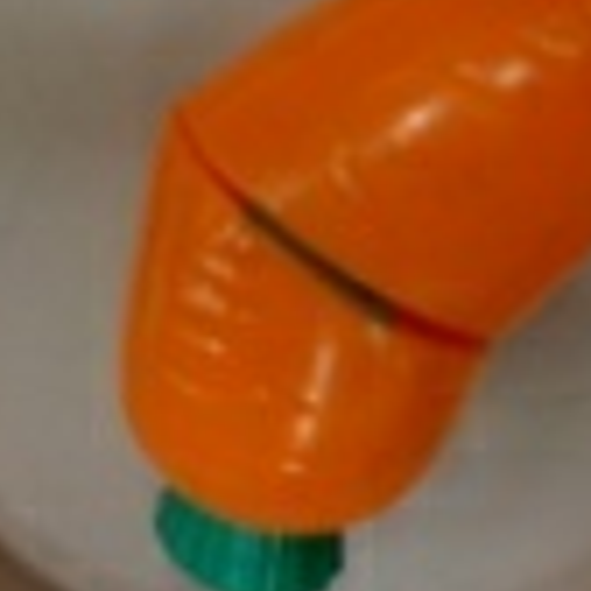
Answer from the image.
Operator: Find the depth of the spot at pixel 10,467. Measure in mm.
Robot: 134 millimetres
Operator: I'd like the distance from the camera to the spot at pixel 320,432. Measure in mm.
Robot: 90 millimetres
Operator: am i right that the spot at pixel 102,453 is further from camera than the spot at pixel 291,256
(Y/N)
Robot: Y
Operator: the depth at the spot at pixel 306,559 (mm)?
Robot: 107 millimetres
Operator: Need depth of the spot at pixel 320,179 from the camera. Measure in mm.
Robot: 82 millimetres
